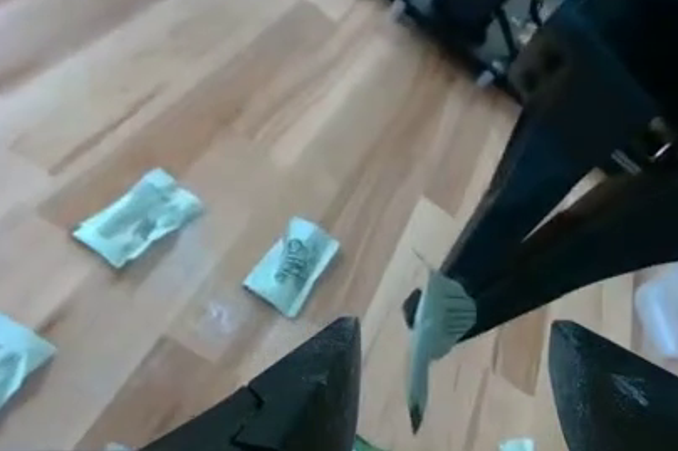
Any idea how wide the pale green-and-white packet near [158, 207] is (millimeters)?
28 millimeters
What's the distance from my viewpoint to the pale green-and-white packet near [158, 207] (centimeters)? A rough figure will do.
29 centimeters
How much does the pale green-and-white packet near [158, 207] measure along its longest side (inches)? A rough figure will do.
2 inches
